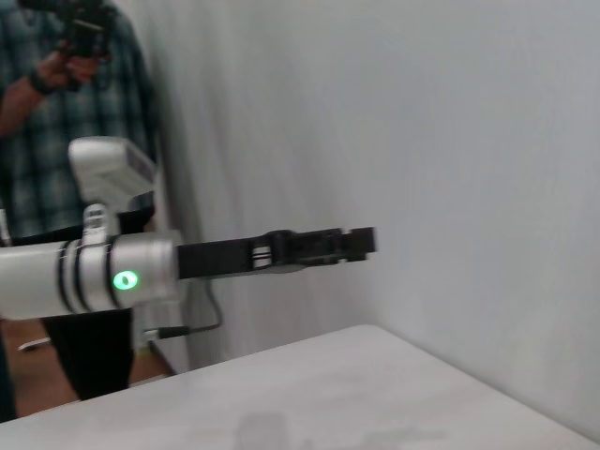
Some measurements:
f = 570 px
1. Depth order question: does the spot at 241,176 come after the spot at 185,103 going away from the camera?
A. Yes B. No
B
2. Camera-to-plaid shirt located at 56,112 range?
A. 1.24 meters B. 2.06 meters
A
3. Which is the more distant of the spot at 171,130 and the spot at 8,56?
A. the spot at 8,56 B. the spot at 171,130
B
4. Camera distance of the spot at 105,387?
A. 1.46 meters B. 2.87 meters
A
